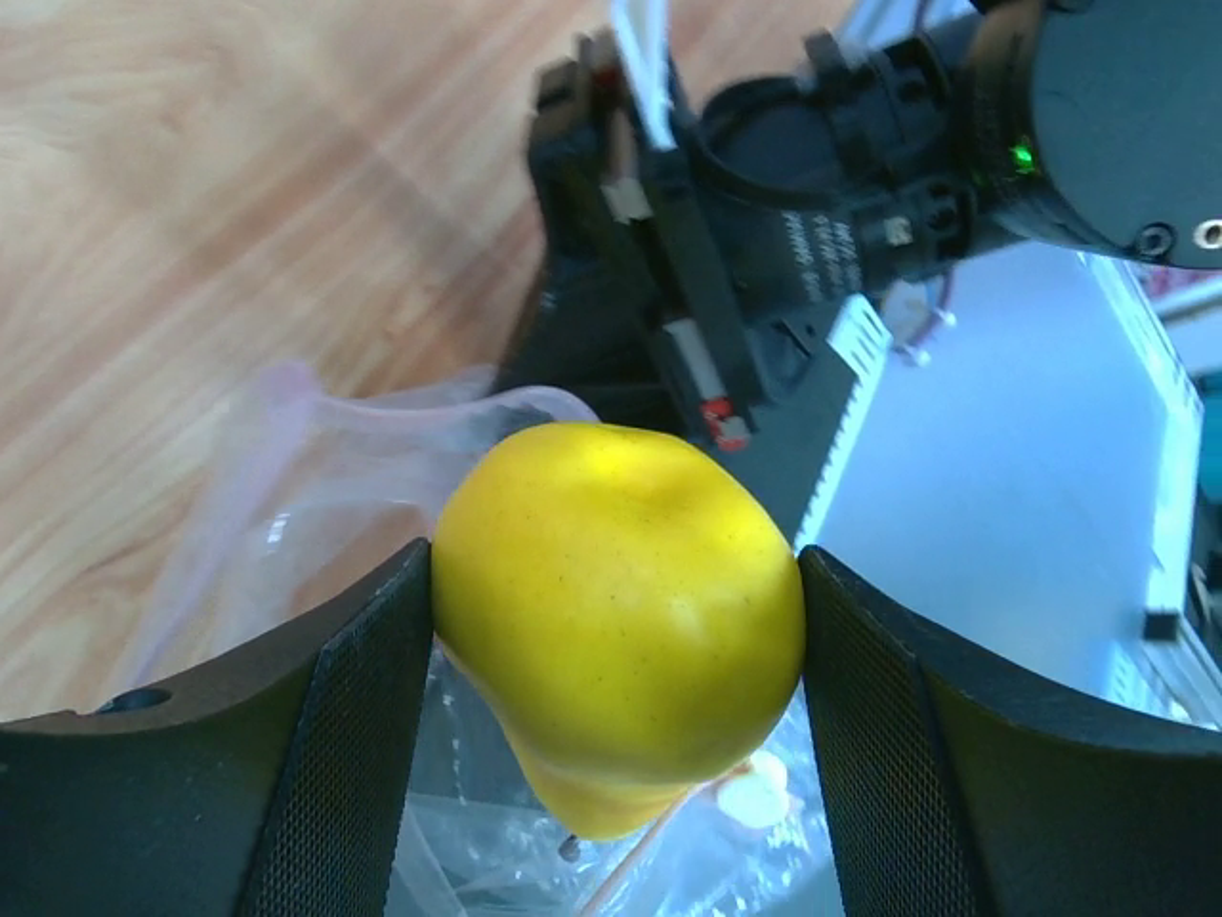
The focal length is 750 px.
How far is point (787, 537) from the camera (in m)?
0.354
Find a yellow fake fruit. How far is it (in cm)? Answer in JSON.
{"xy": [617, 587], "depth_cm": 11.2}
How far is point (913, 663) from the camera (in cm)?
8.9
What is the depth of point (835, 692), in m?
0.118
